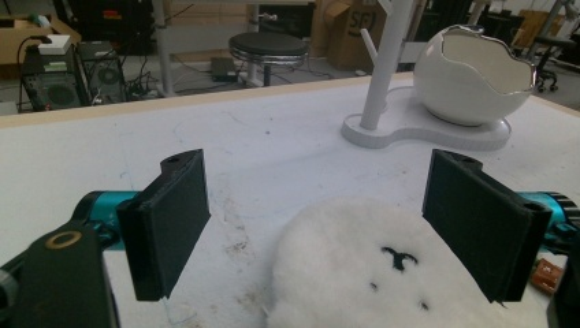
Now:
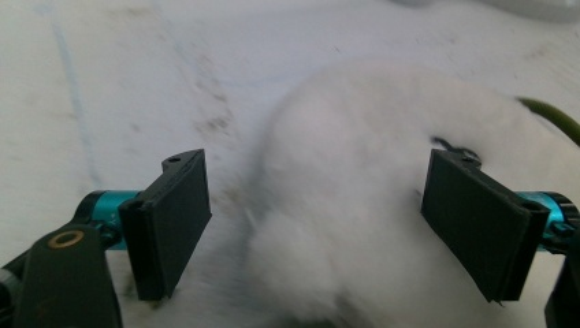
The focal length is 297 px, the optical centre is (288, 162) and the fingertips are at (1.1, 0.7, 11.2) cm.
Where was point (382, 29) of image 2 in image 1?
[352, 167]
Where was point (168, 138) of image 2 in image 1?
[207, 259]
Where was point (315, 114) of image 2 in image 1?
[306, 235]
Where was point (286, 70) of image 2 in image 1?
[285, 204]
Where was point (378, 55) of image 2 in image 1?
[350, 188]
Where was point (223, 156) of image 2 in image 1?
[244, 269]
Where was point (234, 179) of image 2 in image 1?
[252, 285]
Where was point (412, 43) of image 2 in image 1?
[374, 176]
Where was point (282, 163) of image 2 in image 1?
[283, 270]
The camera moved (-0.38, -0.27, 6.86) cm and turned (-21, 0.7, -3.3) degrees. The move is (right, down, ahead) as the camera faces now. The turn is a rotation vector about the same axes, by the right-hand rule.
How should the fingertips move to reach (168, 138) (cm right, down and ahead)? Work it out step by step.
Match in image 1: (207, 259)
Lens distortion: small
Corrected for the turn = (207, 259) rotated by (21, -0.7, 3.3) degrees = (205, 142)
Shift in x = 205 - 168 = 37 px
Pixels from centre = 205 - 288 = -83 px
Depth = (focal length * move right - pixels from centre * move ahead) / shift = (297 * (-0.38) - (-83) * 6.86) / 37 = (-112.86 - (-569.38)) / 37 = 456.52 / 37 = 12.3 cm
Right of the camera = (x - centre x) * depth / focal length = (168 - 288) * 12.3 / 297 = -5.0 cm
Down from the camera = (y - centre y) * depth / focal length = (138 - 162) * 12.3 / 297 = -1.0 cm
Offset = (right, down, depth) - fingertips = (-5.0, -1.0, 12.3) - (1.1, 0.7, 11.2) = (-6.1, -1.7, 1.1) cm
Would the fingertips close on that exact spot? no
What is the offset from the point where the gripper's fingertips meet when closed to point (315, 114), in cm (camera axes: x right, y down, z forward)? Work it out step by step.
Match in image 1: (306, 235)
Lens distortion: small
Corrected for the turn = (306, 235) rotated by (21, -0.7, 3.3) degrees = (301, 125)
Shift in x = 301 - 315 = -14 px
Pixels from centre = 301 - 288 = 13 px
Depth = (focal length * move right - pixels from centre * move ahead) / shift = (297 * (-0.38) - 13 * 6.86) / (-14) = (-112.86 - 89.18) / (-14) = -202.04 / (-14) = 14.4 cm
Right of the camera = (x - centre x) * depth / focal length = (315 - 288) * 14.4 / 297 = 1.3 cm
Down from the camera = (y - centre y) * depth / focal length = (114 - 162) * 14.4 / 297 = -2.3 cm
Offset = (right, down, depth) - fingertips = (1.3, -2.3, 14.4) - (1.1, 0.7, 11.2) = (0.2, -3.0, 3.2) cm
Would the fingertips close on that exact spot? no
